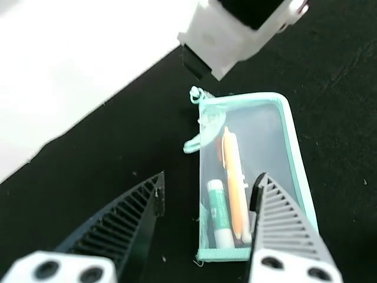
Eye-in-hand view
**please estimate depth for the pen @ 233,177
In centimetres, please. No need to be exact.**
32 cm

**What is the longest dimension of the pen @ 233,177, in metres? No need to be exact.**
0.14 m

